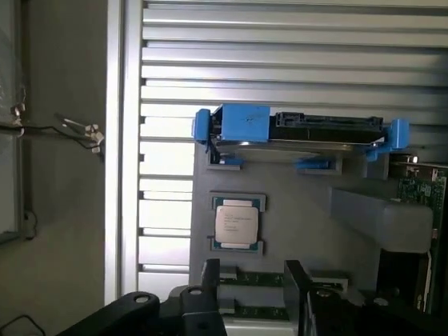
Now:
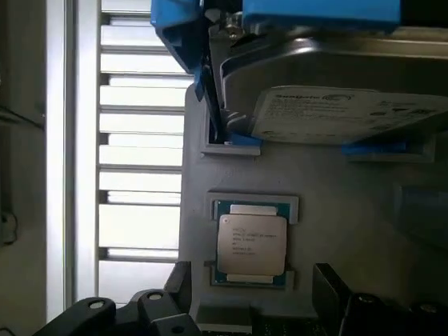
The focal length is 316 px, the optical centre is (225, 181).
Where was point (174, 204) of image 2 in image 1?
[188, 200]
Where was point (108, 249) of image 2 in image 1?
[144, 228]
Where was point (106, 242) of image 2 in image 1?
[143, 224]
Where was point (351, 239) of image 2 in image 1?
[300, 222]
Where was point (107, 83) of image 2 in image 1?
[144, 121]
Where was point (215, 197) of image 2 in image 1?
[214, 195]
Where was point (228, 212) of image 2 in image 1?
[222, 204]
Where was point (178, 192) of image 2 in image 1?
[190, 192]
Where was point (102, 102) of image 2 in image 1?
[141, 135]
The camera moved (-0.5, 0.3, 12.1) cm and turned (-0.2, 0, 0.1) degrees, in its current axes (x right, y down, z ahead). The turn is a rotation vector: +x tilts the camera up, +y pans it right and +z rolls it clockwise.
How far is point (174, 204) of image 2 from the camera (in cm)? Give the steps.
In image 1: (188, 200)
Lens distortion: small
Without the rotation = (188, 200) rotated by (0.2, 0, -0.1) degrees = (188, 199)
Parallax in x = 188 - 174 = 14 px
Pixels from centre = 188 - 225 = -37 px
Depth = (focal length × move right - pixels from centre × move ahead) / parallax = (316 × (-0.5) - (-37) × 12.1) / 14 = (-158 - (-447.7)) / 14 = 289.7 / 14 = 20.7 cm
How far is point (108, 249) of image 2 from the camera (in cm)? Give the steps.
In image 1: (144, 228)
Lens distortion: small
Without the rotation = (144, 228) rotated by (0.2, 0, -0.1) degrees = (144, 227)
Parallax in x = 144 - 108 = 36 px
Pixels from centre = 144 - 225 = -81 px
Depth = (focal length × move right - pixels from centre × move ahead) / parallax = (316 × (-0.5) - (-81) × 12.1) / 36 = (-158 - (-980.1)) / 36 = 822.1 / 36 = 22.8 cm
